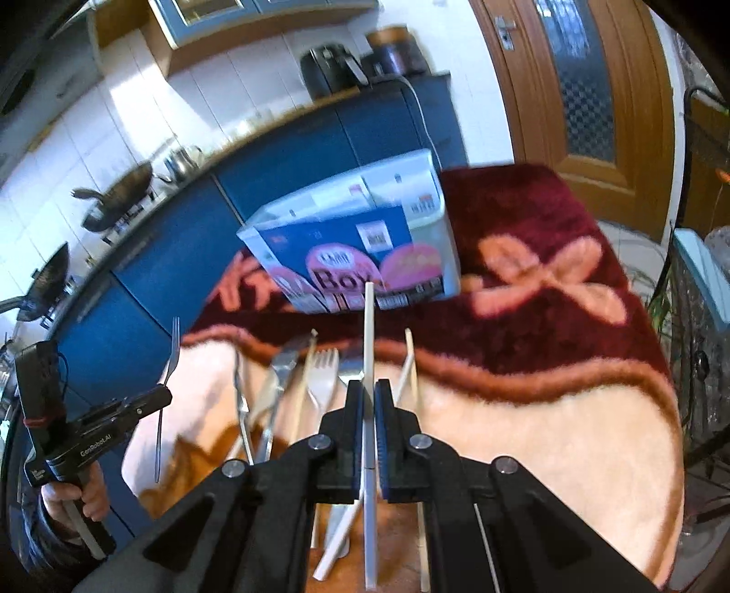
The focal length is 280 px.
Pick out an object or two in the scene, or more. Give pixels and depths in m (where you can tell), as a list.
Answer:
- blanket (525, 228): 0.262 m
- white chopstick (368, 329): 0.156 m
- wooden door (570, 91)

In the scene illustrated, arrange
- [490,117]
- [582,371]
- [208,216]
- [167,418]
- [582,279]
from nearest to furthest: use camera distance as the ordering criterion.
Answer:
[582,371] → [582,279] → [167,418] → [208,216] → [490,117]

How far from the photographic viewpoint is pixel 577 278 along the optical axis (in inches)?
8.46

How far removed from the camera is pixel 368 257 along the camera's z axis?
20.5 cm

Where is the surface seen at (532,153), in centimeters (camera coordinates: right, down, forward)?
(82.4, -80.7, 103.2)

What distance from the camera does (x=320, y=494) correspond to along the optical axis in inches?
2.41

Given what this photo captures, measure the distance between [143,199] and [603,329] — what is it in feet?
3.692

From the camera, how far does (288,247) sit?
0.701 ft

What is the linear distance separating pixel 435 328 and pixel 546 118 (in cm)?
134.8

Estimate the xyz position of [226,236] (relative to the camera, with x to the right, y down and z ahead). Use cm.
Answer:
(-39.2, -22.7, 69.5)

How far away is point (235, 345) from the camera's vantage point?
0.992ft

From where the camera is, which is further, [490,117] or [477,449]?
[490,117]

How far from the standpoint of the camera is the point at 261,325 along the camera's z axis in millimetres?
310

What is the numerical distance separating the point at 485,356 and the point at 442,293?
3.03 inches

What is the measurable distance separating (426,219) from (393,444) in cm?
16.4

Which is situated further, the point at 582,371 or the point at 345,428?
the point at 582,371

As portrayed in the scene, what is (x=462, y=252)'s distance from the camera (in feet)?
0.910

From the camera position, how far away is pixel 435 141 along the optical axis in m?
1.116
